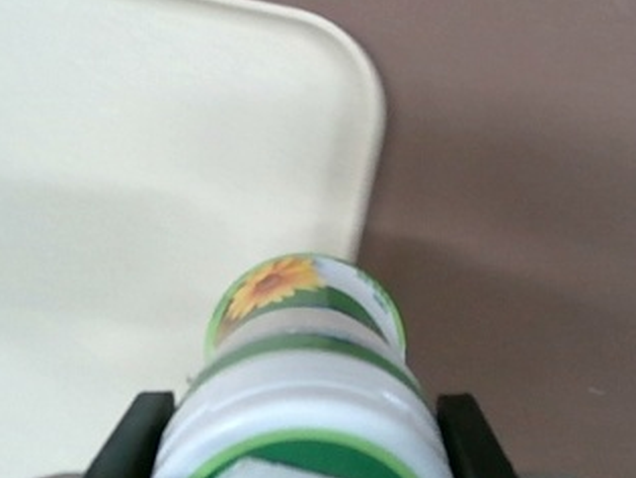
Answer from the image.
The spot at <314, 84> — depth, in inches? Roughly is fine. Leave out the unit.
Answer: 11
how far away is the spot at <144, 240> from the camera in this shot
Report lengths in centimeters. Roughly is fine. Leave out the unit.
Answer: 29
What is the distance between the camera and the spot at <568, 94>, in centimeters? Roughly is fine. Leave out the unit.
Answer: 27
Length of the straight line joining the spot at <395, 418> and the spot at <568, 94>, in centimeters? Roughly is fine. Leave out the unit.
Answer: 18
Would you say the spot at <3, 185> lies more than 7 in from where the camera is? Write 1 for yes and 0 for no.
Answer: 1
